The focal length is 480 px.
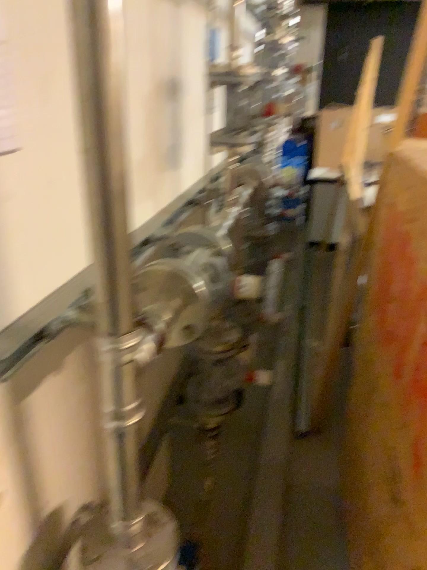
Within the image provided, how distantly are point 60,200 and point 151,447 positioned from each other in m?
0.98

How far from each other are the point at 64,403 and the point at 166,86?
103 centimetres

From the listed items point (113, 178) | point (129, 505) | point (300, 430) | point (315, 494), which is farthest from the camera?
point (300, 430)

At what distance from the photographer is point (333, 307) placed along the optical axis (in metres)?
2.12

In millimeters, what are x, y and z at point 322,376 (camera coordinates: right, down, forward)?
(552, 489, 2389)

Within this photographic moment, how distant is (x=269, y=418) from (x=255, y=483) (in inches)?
16.1

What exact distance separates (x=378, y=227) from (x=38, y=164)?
962mm

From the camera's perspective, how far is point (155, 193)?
1.42 meters

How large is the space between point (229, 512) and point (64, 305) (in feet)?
4.76

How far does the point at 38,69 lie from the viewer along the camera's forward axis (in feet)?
2.47

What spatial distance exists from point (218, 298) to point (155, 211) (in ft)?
1.80

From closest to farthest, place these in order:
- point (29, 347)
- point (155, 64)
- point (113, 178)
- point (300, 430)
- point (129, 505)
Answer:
1. point (113, 178)
2. point (29, 347)
3. point (129, 505)
4. point (155, 64)
5. point (300, 430)

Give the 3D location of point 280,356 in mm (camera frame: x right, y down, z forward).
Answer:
(401, 459, 2822)

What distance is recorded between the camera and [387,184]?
1.35 metres

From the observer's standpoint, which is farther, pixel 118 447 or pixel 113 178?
pixel 118 447

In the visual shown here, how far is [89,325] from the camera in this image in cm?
86

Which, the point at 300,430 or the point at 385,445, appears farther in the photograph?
the point at 300,430

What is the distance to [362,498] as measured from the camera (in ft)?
4.25

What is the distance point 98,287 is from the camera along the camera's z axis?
28.3 inches

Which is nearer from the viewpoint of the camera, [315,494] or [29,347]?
[29,347]

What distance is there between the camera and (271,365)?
2.73m

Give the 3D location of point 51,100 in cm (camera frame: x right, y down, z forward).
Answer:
(-27, -30, 79)

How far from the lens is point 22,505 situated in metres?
0.82
